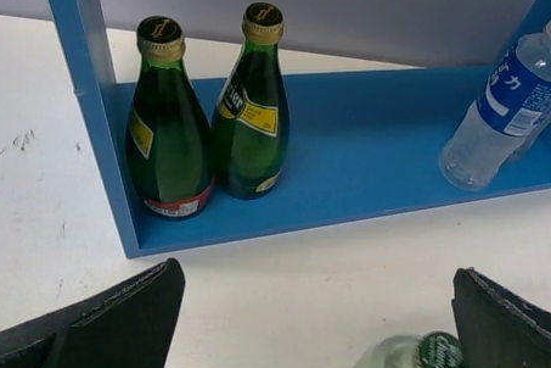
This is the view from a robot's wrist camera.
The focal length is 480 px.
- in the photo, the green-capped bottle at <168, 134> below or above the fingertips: above
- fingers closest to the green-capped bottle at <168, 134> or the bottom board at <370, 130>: green-capped bottle
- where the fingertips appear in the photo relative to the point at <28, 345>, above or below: above
